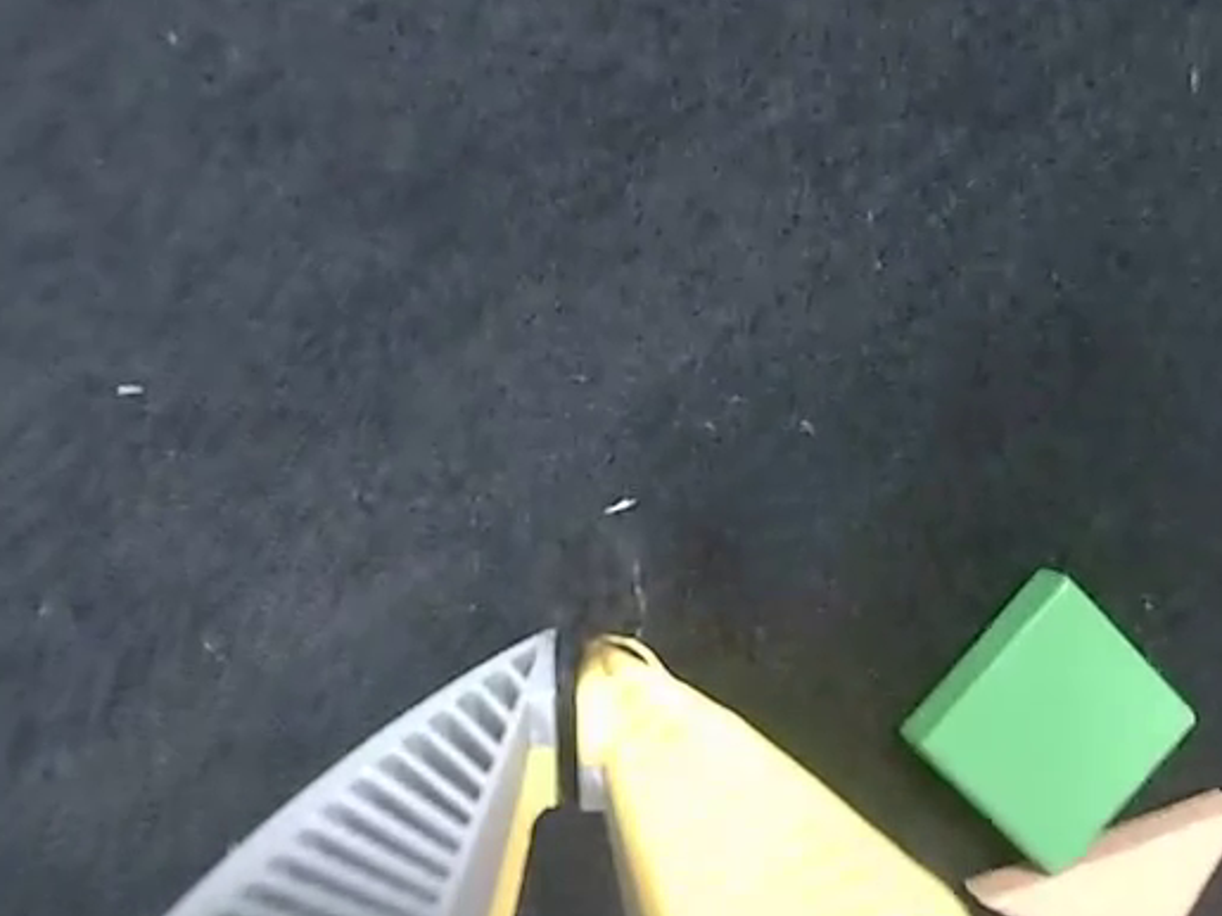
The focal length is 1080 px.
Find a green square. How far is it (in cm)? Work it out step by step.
Pixel: (1054, 717)
Opposite edges: (975, 803), (1129, 642)
Apparent span = sqrt((1129 - 975)^2 + (803 - 642)^2) = 223 px
True span: about 3.4 cm
Depth = focal length * true span / apparent span = 1080 * 3.4 / 223 = 16.5 cm
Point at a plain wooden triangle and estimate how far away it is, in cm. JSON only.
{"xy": [1116, 907], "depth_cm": 17.4}
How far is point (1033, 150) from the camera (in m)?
0.163
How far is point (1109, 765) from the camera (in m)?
0.168
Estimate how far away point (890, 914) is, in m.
0.086
